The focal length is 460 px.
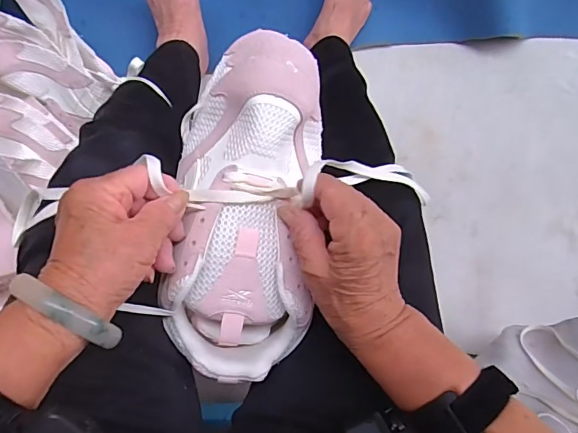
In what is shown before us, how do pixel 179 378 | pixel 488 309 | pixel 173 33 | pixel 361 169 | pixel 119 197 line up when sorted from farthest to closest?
pixel 488 309, pixel 173 33, pixel 361 169, pixel 179 378, pixel 119 197

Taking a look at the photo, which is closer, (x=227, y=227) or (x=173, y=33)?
(x=227, y=227)

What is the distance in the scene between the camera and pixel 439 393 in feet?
0.91

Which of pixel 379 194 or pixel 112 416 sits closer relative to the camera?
pixel 112 416

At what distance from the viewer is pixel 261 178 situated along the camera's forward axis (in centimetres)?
33.8

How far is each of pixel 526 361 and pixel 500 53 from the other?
1.614 ft

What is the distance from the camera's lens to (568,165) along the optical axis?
777 mm

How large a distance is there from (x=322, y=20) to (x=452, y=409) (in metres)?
0.57

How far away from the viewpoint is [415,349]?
0.29 m

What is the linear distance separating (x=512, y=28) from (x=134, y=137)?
0.66 meters

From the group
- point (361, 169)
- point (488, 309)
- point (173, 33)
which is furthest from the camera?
point (488, 309)

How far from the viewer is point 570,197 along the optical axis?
777 mm

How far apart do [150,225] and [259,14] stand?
0.56 metres

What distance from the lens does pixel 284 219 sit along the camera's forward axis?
1.107 ft

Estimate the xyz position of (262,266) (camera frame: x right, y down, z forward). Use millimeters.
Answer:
(-19, 36, 334)

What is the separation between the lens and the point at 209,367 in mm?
340

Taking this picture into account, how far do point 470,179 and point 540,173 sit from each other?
12.2 centimetres

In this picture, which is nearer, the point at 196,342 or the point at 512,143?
the point at 196,342

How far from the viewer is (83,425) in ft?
0.76

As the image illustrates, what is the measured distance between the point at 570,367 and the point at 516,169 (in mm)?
326

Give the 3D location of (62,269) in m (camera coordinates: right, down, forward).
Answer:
(-0.122, 0.029, 0.252)

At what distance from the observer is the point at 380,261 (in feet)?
0.97

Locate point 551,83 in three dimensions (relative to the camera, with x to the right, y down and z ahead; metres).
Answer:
(0.442, -0.225, 0.782)
